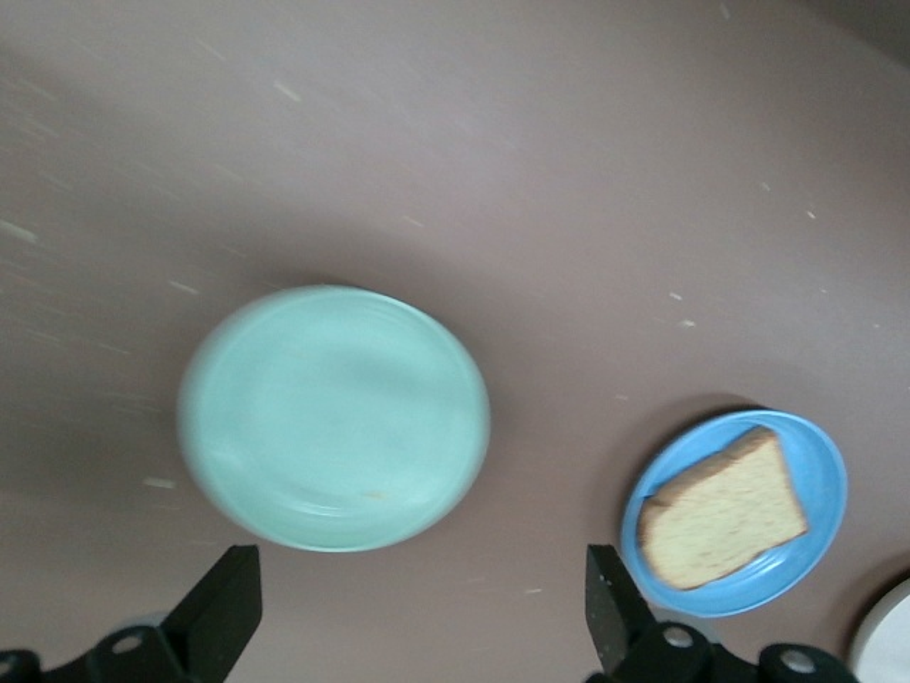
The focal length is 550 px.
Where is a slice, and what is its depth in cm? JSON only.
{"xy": [720, 508], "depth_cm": 45.4}
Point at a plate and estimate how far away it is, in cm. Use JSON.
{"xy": [821, 470], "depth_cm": 47.0}
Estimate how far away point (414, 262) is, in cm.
38.0
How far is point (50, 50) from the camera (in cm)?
31.2
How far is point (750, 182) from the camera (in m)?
0.400
